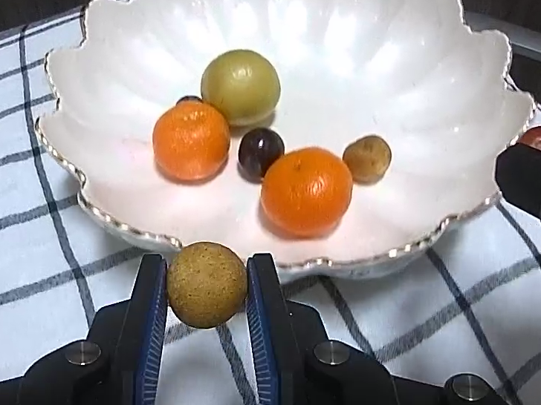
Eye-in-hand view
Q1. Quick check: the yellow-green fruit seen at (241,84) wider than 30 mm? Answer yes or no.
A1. yes

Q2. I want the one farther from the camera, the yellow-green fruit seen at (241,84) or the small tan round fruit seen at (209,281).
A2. the yellow-green fruit

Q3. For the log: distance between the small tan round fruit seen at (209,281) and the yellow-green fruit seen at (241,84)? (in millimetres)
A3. 170 mm

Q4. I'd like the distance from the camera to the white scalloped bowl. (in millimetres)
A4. 325 mm

